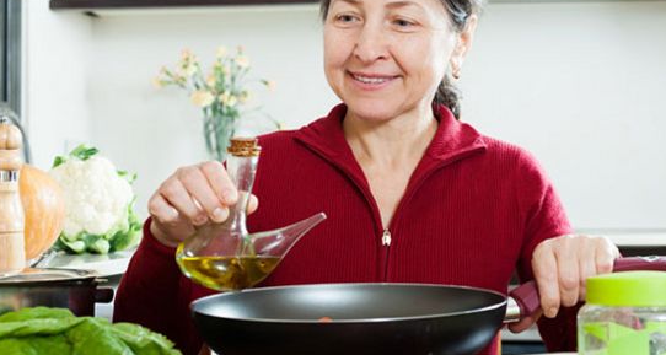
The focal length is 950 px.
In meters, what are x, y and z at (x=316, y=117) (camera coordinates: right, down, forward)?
(-0.05, -0.19, 3.02)

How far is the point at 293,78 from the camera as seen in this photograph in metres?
3.03

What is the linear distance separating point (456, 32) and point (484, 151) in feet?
0.62

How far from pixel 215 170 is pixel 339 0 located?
0.48 m

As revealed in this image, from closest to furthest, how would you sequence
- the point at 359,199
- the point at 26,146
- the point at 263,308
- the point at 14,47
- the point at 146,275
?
the point at 263,308 < the point at 146,275 < the point at 359,199 < the point at 26,146 < the point at 14,47

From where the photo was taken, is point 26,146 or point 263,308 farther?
point 26,146

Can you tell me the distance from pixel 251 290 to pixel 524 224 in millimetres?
656

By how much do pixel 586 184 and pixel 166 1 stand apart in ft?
4.57

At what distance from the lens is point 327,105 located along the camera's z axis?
301 centimetres

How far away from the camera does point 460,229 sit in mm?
1409

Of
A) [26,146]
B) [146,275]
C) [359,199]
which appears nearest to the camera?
[146,275]

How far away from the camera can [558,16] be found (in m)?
2.92

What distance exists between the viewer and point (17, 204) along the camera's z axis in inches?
43.9

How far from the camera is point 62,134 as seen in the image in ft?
9.73

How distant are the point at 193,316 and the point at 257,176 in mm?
748

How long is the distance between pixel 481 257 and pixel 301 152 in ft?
1.05

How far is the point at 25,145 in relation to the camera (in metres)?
2.21

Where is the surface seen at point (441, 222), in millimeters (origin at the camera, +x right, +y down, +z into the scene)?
(161, 67, 1402)

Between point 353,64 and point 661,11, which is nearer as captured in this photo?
point 353,64

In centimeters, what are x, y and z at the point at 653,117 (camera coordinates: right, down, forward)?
(98, -18, 288)

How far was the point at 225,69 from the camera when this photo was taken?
2983 millimetres

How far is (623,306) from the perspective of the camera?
59 cm
